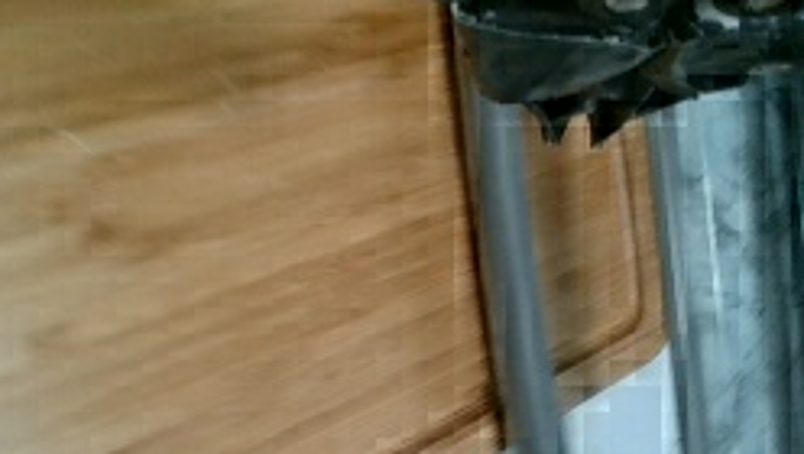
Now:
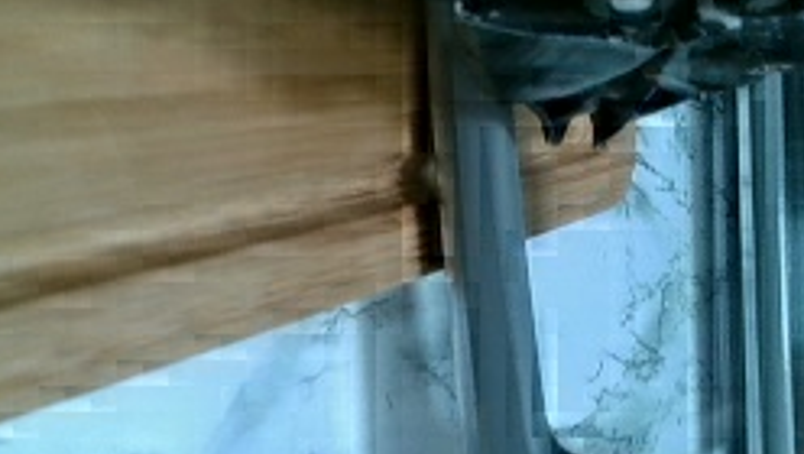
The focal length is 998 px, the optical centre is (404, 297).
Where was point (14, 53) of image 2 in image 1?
[261, 413]
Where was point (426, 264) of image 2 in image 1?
[498, 447]
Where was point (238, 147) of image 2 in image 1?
[376, 417]
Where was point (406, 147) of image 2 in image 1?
[482, 377]
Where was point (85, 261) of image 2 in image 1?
out of view
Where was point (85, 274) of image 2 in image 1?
out of view
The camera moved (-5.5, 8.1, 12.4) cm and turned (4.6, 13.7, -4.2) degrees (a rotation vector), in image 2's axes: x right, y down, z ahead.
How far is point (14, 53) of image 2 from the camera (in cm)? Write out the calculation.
Match in image 1: (261, 413)
Lens distortion: small
Without the rotation = (261, 413) rotated by (-4.6, -13.7, 4.2) degrees = (-12, 485)
Parallax in y = 485 − 53 = 432 px
Pixels from centre = 485 − 297 = 188 px
Depth = (focal length × move down − pixels from centre × move ahead) / parallax = (998 × 8.1 − 188 × 12.4) / 432 = (8083.8 − 2331.2) / 432 = 5752.6 / 432 = 13.3 cm
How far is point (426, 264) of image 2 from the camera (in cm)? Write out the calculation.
Match in image 1: (498, 447)
Lens distortion: small
Without the rotation = (498, 447) rotated by (-4.6, -13.7, 4.2) degrees = (243, 530)
Parallax in y = 530 − 264 = 266 px
Pixels from centre = 530 − 297 = 233 px
Depth = (focal length × move down − pixels from centre × move ahead) / parallax = (998 × 8.1 − 233 × 12.4) / 266 = (8083.8 − 2889.2) / 266 = 5194.6 / 266 = 19.5 cm
